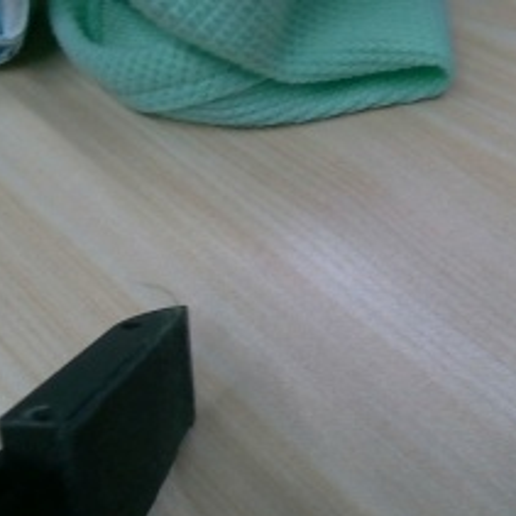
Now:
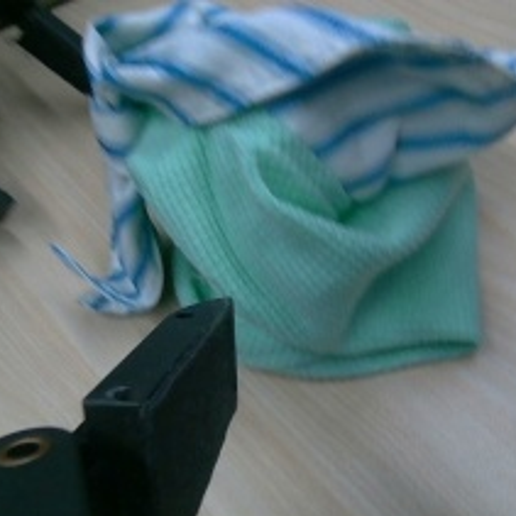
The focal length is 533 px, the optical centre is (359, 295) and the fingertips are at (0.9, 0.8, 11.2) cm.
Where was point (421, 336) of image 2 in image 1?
[378, 57]
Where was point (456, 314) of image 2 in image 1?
[420, 32]
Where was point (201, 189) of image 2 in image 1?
out of view
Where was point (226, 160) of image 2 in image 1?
out of view
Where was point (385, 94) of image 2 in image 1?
out of view
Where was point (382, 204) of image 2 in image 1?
out of view
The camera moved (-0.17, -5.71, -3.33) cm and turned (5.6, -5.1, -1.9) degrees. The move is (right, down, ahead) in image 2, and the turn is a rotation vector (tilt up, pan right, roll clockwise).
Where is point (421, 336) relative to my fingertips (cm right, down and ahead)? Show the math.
In image 1: (378, 57)
Lens distortion: small
With the camera's turn undone = (378, 57) rotated by (-5.6, 5.1, 1.9) degrees = (431, 117)
Parallax in y = 117 − 336 = -219 px
Pixels from centre = 117 − 295 = -178 px
Depth = (focal length × move down − pixels from centre × move ahead) ÷ parallax = (533 × (-5.71) − (-178) × (-3.33)) ÷ (-219) = (-3043.43 − 592.74) ÷ (-219) = -3636.17 ÷ (-219) = 16.6 cm
Right of the camera = (x − centre x) × depth ÷ focal length = (421 − 359) × 16.6 ÷ 533 = 1.9 cm
Down from the camera = (y − centre y) × depth ÷ focal length = (336 − 295) × 16.6 ÷ 533 = 1.3 cm
Offset = (right, down, depth) − fingertips = (1.9, 1.3, 16.6) − (0.9, 0.8, 11.2) = (1.0, 0.5, 5.4) cm
Between the fingers? no
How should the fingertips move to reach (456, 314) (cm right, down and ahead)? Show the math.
In image 1: (420, 32)
Lens distortion: small
With the camera's turn undone = (420, 32) rotated by (-5.6, 5.1, 1.9) degrees = (473, 94)
Parallax in y = 94 − 314 = -220 px
Pixels from centre = 94 − 295 = -201 px
Depth = (focal length × move down − pixels from centre × move ahead) ÷ parallax = (533 × (-5.71) − (-201) × (-3.33)) ÷ (-220) = (-3043.43 − 669.33) ÷ (-220) = -3712.76 ÷ (-220) = 16.9 cm
Right of the camera = (x − centre x) × depth ÷ focal length = (456 − 359) × 16.9 ÷ 533 = 3.1 cm
Down from the camera = (y − centre y) × depth ÷ focal length = (314 − 295) × 16.9 ÷ 533 = 0.6 cm
Offset = (right, down, depth) − fingertips = (3.1, 0.6, 16.9) − (0.9, 0.8, 11.2) = (2.2, -0.2, 5.7) cm
Between the fingers? no
